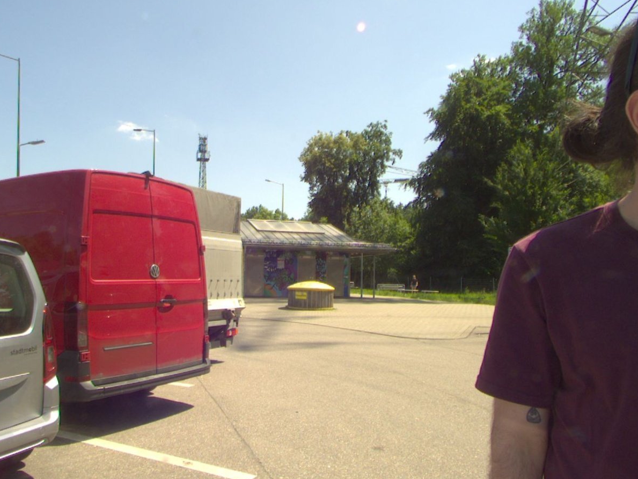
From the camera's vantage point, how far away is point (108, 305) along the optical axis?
479 cm

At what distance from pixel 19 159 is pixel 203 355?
24.7 m

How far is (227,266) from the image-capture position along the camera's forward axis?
9.04m

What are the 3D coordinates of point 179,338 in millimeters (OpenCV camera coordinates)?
(-1533, 1030, 5559)

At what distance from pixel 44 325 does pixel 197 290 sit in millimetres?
2309

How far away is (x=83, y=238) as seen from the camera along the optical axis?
4635 millimetres

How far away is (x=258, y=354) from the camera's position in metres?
10.4

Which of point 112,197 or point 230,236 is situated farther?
point 230,236

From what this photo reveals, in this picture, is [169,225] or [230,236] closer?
[169,225]

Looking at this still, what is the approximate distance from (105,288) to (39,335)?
3.84ft

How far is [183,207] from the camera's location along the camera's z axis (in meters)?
5.88

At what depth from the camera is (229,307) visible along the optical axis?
29.4 ft

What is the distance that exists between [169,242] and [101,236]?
887mm

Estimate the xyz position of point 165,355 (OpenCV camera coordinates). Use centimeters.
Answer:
(-163, 117, 533)

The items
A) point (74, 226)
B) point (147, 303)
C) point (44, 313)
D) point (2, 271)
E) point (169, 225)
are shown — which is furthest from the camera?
point (169, 225)

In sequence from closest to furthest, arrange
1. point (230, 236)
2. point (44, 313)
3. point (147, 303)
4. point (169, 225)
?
point (44, 313) → point (147, 303) → point (169, 225) → point (230, 236)

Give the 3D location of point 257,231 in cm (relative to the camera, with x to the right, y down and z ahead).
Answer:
(-362, -45, 3016)

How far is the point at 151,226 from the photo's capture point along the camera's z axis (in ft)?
17.6

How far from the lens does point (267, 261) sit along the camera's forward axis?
29319 millimetres

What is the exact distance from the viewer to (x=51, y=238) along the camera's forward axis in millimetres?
4834

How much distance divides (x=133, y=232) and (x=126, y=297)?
65 cm

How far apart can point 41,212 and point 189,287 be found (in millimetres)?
1743

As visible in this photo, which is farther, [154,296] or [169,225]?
[169,225]
